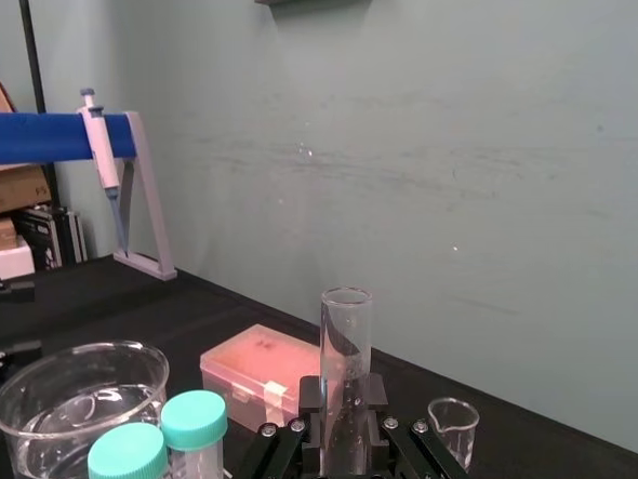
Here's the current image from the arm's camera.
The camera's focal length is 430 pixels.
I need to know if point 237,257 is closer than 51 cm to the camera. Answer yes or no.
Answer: No.
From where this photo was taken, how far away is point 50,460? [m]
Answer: 0.221 m.
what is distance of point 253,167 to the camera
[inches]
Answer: 39.0 in.
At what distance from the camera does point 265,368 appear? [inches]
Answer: 15.2 in.
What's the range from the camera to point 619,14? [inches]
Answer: 20.8 in.
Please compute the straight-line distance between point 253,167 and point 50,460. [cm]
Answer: 82.1 cm.
